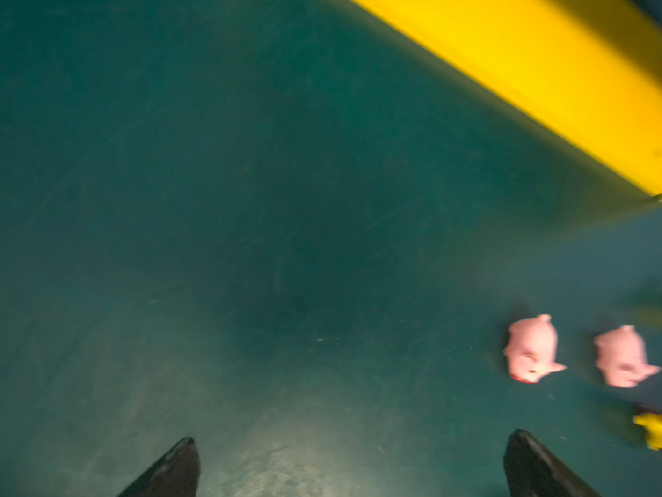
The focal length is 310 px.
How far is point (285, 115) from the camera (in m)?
0.222
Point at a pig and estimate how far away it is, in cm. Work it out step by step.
Pixel: (529, 351)
Opposite edges: (506, 357), (556, 343)
Apparent span = sqrt((556 - 506)**2 + (357 - 343)**2) = 52 px
Real span ~ 3.7 cm
Distance = focal length * real span / apparent span = 310 * 3.7 / 52 = 22.1 cm
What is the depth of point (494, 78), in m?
0.278
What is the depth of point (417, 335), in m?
0.227
